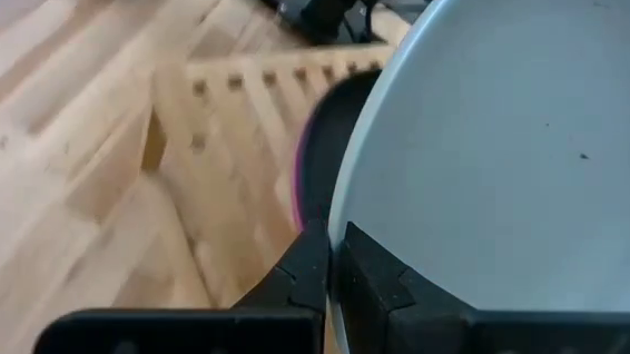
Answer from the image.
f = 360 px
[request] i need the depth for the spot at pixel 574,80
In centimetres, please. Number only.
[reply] 14.3
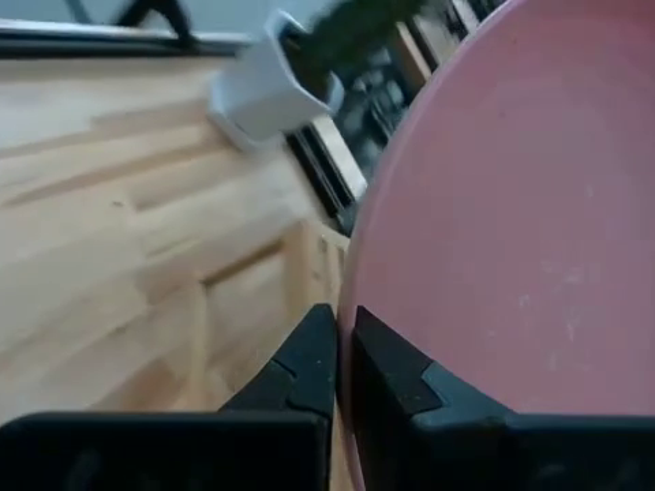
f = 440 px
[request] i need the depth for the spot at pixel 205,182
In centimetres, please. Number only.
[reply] 55.9
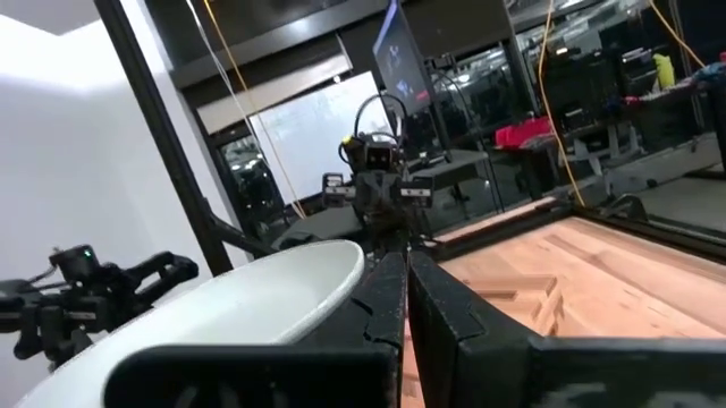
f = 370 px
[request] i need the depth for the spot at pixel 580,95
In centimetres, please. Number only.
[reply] 220.8
